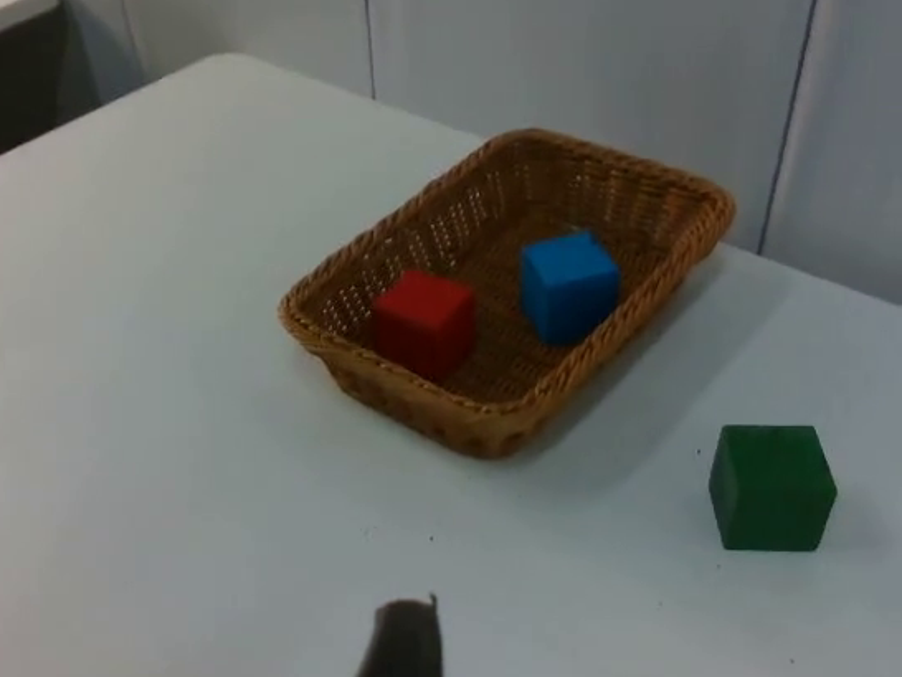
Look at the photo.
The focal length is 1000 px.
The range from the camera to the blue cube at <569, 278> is 0.645 m.
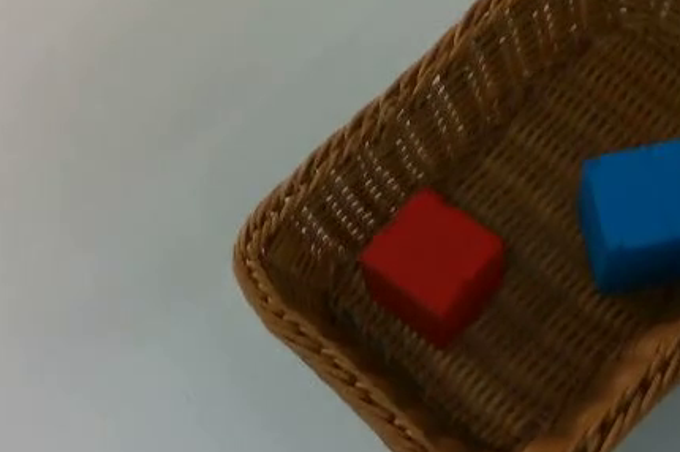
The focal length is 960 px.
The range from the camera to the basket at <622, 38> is 0.533 m.
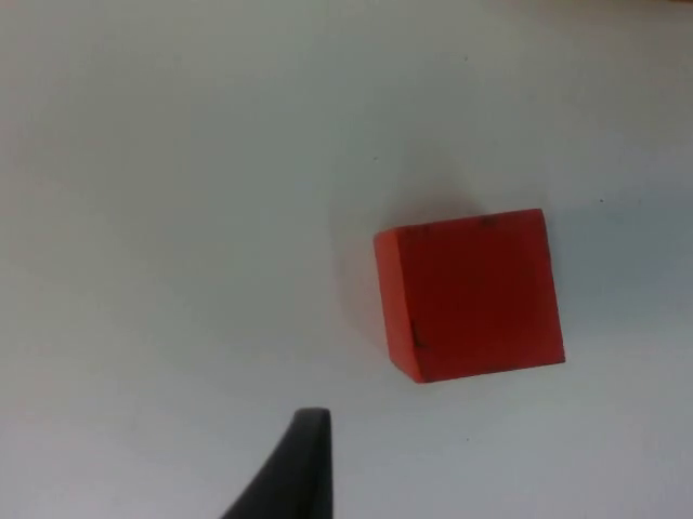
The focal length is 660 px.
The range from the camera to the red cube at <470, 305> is 0.207 m.
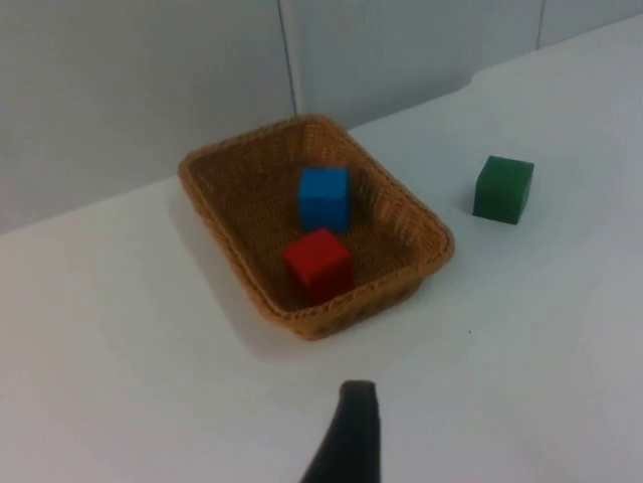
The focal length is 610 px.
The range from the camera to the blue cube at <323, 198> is 0.636 m.
